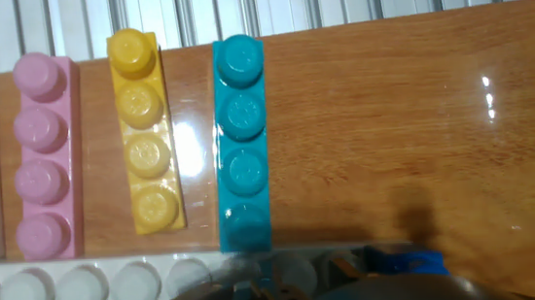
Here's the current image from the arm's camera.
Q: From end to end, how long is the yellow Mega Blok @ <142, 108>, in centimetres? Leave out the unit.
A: 12.2
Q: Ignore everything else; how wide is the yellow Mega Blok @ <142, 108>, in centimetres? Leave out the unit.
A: 3.0
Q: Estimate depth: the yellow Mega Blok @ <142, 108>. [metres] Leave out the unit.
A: 0.263
